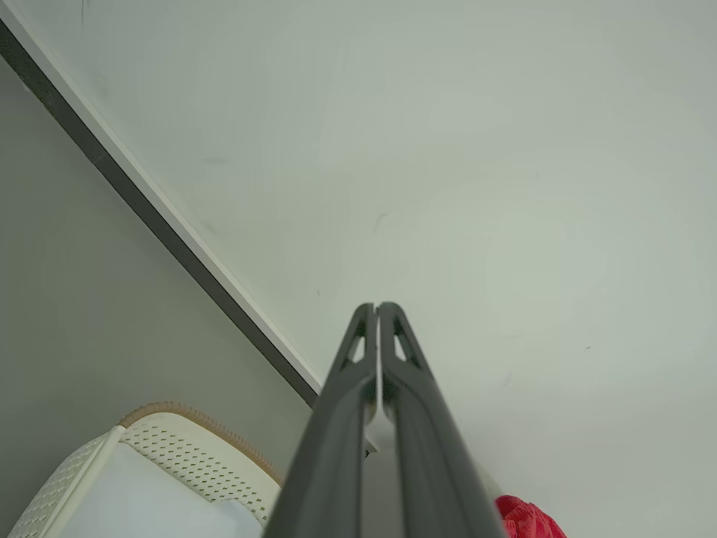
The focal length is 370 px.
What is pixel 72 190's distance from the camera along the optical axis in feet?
1.810

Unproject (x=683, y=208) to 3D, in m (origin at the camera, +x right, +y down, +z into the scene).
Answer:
(0.481, -0.090, 0.514)

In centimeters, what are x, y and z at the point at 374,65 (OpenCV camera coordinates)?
(2.1, -26.7, 48.5)

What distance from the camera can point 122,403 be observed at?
489 mm

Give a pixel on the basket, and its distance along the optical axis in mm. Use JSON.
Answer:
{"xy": [181, 456], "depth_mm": 439}

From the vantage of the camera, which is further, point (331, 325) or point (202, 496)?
point (331, 325)

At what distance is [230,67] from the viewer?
508 millimetres

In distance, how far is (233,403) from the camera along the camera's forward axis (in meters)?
0.653

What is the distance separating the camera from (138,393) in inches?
20.20

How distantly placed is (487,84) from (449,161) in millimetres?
108

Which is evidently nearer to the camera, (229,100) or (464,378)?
(229,100)

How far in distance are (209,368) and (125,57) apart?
494 mm

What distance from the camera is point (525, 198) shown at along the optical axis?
1.776 feet

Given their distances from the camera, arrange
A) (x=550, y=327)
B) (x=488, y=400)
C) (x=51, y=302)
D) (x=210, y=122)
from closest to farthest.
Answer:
(x=51, y=302)
(x=210, y=122)
(x=550, y=327)
(x=488, y=400)

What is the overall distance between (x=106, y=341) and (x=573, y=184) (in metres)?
0.704

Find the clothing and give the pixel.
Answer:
[528,520]

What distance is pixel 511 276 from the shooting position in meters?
0.607

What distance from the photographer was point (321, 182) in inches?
22.54

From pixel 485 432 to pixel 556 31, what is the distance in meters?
0.762
